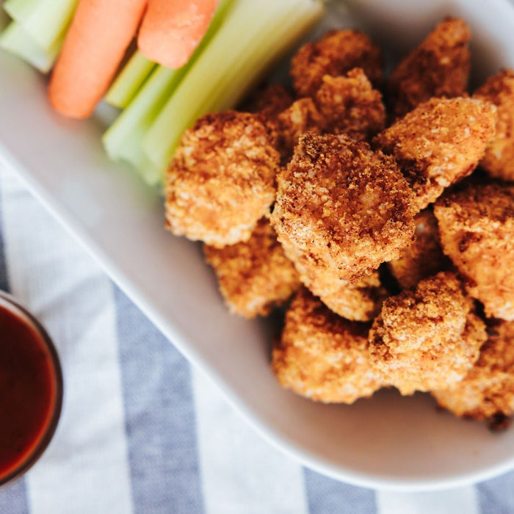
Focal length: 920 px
In three-dimensional space, how far apart are the celery stalk piece at (129, 81) and the fried chicken nugget at (342, 207)? Round it.
Answer: 9 cm.
What's the distance to the celery stalk piece at (129, 81) from the camera position? Round it.
Answer: 28 cm.
how far apart the point at (196, 258) and the point at (73, 307)
Round it.
Answer: 5 cm.
What is the distance between the camera and the fried chicken nugget at (342, 207)? Round it.
Answer: 24 cm.
